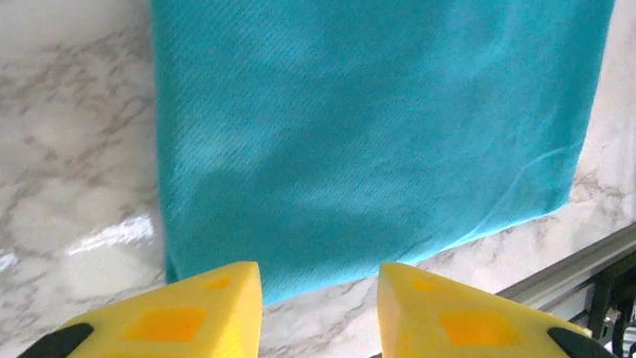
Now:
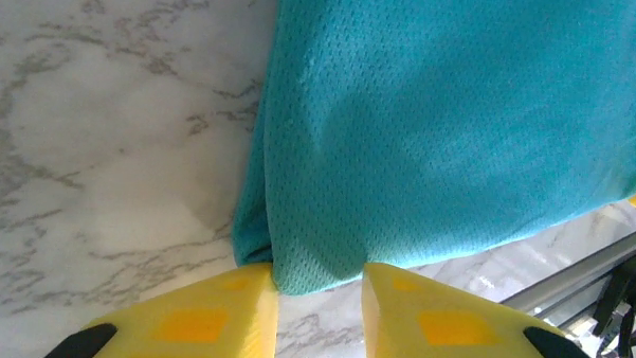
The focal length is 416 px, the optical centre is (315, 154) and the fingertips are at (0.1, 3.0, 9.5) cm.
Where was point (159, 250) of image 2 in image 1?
[115, 293]
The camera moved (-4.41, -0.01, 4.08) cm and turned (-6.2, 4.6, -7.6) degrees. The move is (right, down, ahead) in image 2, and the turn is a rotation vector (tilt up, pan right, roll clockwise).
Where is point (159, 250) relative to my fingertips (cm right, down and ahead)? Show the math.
In image 1: (115, 293)
Lens distortion: small
With the camera's turn undone = (115, 293) rotated by (6.2, -4.6, 7.6) degrees = (64, 220)
Shift in x = 64 - 159 = -95 px
Pixels from centre = 64 - 315 = -251 px
Depth = (focal length * move right - pixels from centre * move ahead) / shift = (416 * (-4.41) - (-251) * 4.08) / (-95) = (-1834.56 - (-1024.08)) / (-95) = -810.48 / (-95) = 8.5 cm
Right of the camera = (x - centre x) * depth / focal length = (159 - 315) * 8.5 / 416 = -3.2 cm
Down from the camera = (y - centre y) * depth / focal length = (250 - 154) * 8.5 / 416 = 2.0 cm
From the fingertips = (right, down, depth) - fingertips = (-3.2, 2.0, 8.5) - (0.1, 3.0, 9.5) = (-3.3, -1.0, -1.0) cm
Between the fingers? maybe
